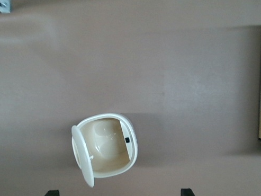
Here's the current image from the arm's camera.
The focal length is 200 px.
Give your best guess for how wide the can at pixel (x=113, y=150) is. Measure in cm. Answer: approximately 14 cm
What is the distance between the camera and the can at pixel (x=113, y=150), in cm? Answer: approximately 53 cm
